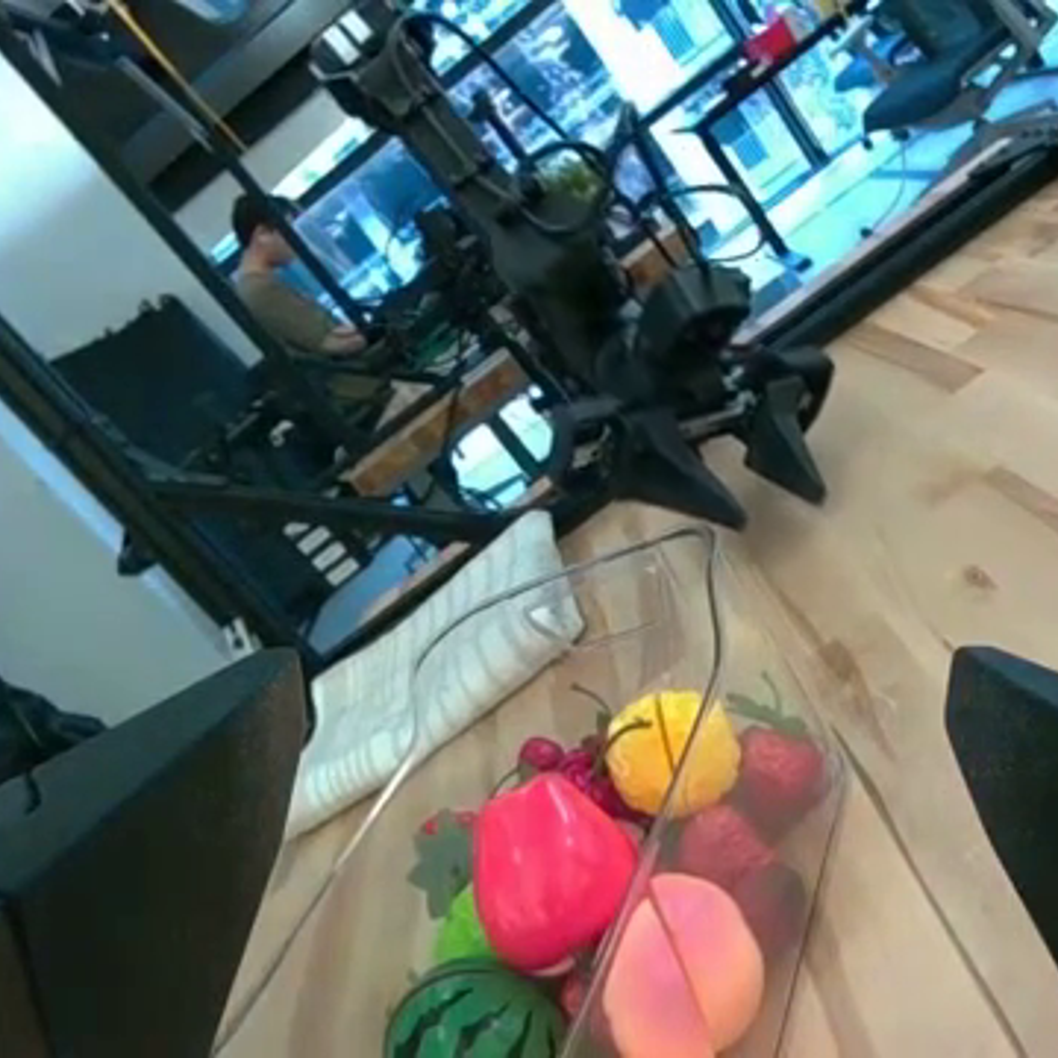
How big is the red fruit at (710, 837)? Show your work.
Actual span: about 2.6 cm
Endpoints: (695, 814), (737, 877)
Span in pixels = sqrt((737 - 695)^2 + (877 - 814)^2) = 76 px
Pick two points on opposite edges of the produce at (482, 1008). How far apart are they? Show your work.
Actual span: about 5.1 cm
Endpoints: (398, 1008), (556, 1008)
Span in pixels = 556 - 398 = 158 px
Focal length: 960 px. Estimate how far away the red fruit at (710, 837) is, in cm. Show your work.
Distance = focal length * actual span / span in pixels = 960 * 2.6 / 76 = 32.8 cm
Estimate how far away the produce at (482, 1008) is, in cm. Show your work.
Distance = focal length * actual span / span in pixels = 960 * 5.1 / 158 = 31.0 cm
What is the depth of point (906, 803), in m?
0.33
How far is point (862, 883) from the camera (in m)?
0.31
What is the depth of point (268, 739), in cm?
9.4
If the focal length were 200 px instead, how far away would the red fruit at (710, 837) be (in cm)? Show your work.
Distance = focal length * actual span / span in pixels = 200 * 2.6 / 76 = 6.8 cm
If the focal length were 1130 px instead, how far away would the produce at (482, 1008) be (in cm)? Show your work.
Distance = focal length * actual span / span in pixels = 1130 * 5.1 / 158 = 36.5 cm
